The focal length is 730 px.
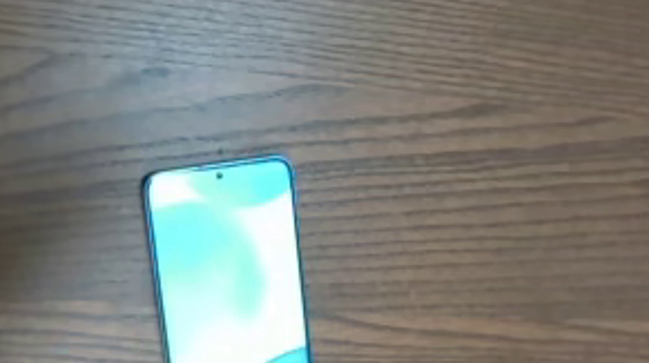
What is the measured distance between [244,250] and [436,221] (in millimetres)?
112

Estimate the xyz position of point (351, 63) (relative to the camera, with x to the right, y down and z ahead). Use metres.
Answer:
(0.012, -0.061, 0.383)

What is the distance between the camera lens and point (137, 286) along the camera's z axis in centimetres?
35.6

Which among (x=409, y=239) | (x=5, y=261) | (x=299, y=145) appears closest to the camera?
(x=5, y=261)

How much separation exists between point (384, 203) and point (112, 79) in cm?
15.8

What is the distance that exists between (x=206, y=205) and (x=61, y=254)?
0.075 meters

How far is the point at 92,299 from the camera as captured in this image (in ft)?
1.142

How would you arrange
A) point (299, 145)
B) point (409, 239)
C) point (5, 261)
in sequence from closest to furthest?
point (5, 261) < point (299, 145) < point (409, 239)

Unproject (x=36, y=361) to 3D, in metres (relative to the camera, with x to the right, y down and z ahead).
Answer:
(-0.143, 0.090, 0.342)

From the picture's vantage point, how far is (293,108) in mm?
374

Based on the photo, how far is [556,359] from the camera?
1.482ft

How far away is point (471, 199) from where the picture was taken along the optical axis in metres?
0.418

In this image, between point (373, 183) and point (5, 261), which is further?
point (373, 183)

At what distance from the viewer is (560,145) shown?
435 mm

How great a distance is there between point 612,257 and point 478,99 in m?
0.132

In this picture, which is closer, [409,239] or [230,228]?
[230,228]

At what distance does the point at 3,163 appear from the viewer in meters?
0.326

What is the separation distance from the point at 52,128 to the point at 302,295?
0.153 m

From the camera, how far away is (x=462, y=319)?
426 millimetres

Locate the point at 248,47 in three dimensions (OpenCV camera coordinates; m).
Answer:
(-0.039, -0.067, 0.362)

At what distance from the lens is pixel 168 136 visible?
13.87 inches

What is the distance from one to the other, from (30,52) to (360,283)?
0.209m
